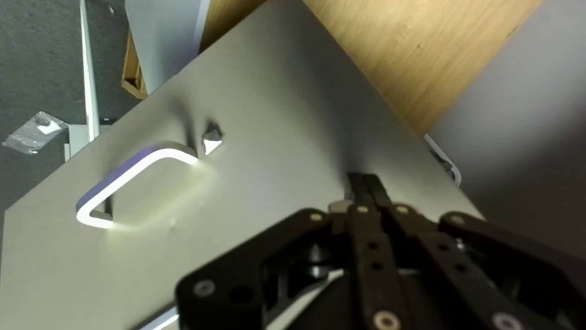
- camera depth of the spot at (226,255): 0.10 m
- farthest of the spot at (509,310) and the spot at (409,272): the spot at (409,272)
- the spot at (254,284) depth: 0.09 m
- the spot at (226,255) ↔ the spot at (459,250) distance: 0.07 m
